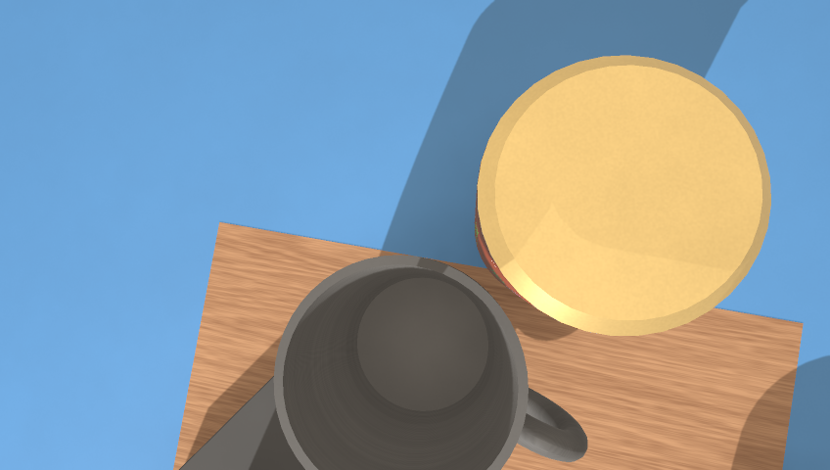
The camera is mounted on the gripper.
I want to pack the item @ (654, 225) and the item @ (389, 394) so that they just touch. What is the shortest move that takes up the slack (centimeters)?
0.6

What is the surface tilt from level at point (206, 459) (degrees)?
0

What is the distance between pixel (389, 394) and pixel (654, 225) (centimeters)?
15.8

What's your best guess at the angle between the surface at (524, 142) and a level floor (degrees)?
0

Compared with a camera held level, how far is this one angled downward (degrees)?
83

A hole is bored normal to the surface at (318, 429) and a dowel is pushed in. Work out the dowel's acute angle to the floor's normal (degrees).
89

